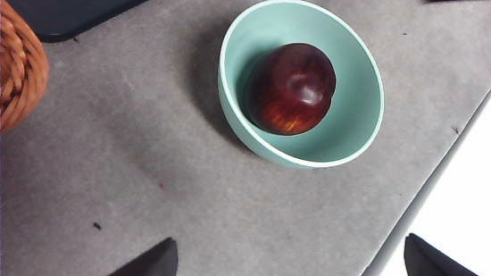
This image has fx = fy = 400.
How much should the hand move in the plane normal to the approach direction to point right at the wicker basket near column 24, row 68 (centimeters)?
Left by 12.6 cm / up by 4.0 cm.

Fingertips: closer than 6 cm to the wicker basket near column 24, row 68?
No.

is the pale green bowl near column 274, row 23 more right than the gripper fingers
No.

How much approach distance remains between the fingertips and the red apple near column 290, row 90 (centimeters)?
15.7 cm.

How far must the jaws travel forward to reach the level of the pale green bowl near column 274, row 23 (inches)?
8.1 in.

